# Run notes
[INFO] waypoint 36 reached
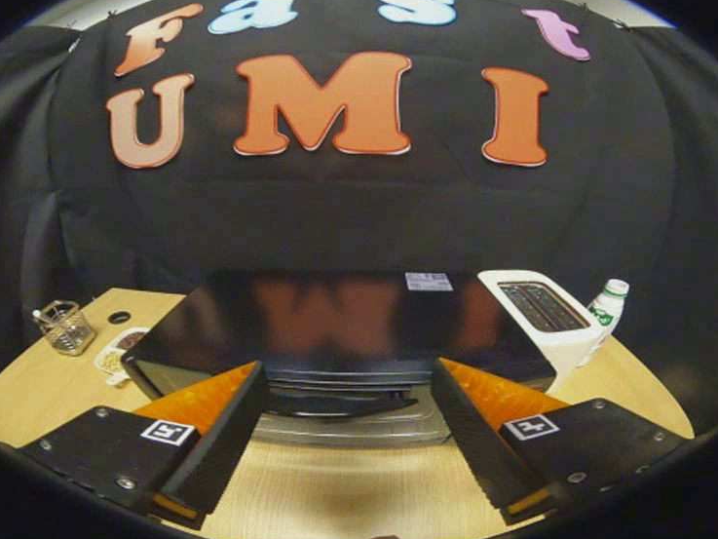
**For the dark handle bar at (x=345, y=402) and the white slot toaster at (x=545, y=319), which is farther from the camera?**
the white slot toaster

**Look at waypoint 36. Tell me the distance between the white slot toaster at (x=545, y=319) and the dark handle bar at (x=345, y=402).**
around 28.3 centimetres

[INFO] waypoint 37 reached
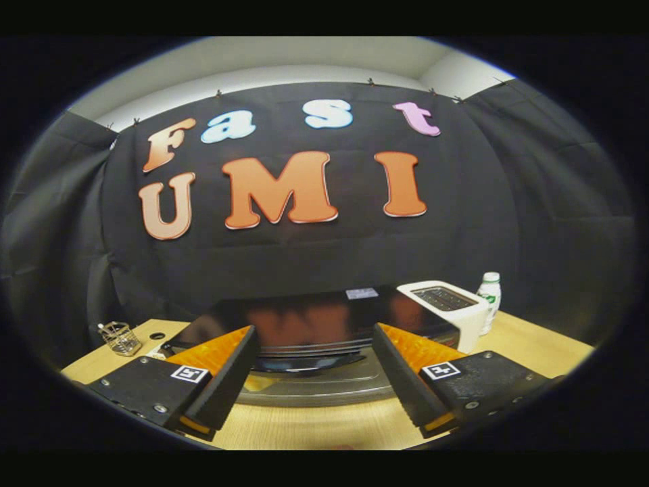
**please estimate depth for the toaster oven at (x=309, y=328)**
around 25.6 centimetres

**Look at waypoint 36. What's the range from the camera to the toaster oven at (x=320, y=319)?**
around 29.9 centimetres

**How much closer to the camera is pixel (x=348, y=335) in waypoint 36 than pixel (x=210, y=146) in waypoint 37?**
39.5 centimetres

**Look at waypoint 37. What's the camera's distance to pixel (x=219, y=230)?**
around 68.3 centimetres

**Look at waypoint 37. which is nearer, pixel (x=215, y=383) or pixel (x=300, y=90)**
pixel (x=215, y=383)

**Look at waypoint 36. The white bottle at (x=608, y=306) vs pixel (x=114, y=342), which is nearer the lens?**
the white bottle at (x=608, y=306)

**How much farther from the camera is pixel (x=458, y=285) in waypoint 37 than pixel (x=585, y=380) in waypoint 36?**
33.4 centimetres

